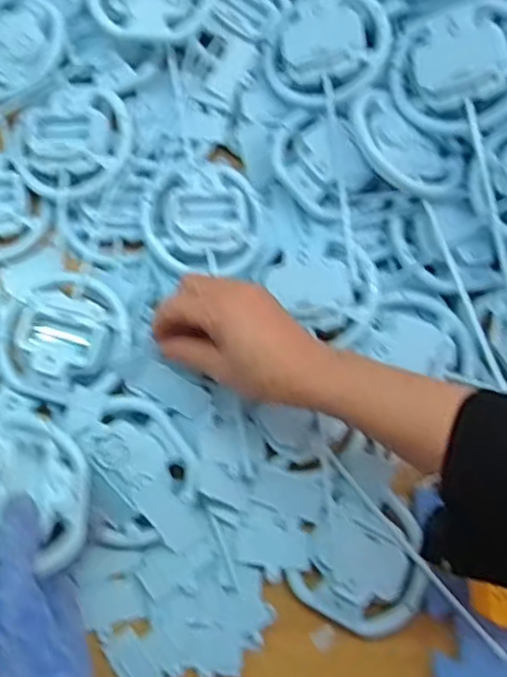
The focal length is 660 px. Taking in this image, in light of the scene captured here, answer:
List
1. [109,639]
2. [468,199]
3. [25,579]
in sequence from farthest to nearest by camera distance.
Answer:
[468,199] > [109,639] > [25,579]

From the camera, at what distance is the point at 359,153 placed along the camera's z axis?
1.759 ft

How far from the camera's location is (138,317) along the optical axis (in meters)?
0.52

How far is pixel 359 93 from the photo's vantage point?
54.6cm

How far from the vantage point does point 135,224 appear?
0.53m

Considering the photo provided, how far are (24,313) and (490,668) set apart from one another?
426mm

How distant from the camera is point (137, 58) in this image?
546mm

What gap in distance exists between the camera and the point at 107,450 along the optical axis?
48.6cm

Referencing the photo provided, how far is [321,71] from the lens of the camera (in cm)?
54.6

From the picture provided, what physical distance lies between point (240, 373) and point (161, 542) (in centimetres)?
14.5

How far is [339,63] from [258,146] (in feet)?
0.31

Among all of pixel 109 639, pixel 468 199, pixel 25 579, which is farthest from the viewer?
pixel 468 199

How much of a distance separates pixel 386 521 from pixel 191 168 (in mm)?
310

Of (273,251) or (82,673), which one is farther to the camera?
(273,251)

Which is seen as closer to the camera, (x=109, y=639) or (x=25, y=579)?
(x=25, y=579)

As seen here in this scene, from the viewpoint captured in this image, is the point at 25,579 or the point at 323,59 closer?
the point at 25,579

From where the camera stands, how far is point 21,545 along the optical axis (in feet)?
1.26

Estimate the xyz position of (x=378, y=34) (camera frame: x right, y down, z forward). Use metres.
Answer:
(0.102, -0.256, 0.549)

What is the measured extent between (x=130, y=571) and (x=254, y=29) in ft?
1.50

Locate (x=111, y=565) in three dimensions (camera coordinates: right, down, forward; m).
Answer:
(-0.108, 0.165, 0.503)

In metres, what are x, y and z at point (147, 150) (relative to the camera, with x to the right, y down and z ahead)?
(-0.093, -0.164, 0.553)

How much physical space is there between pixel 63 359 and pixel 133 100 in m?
0.24

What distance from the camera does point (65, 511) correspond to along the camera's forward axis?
0.43 metres
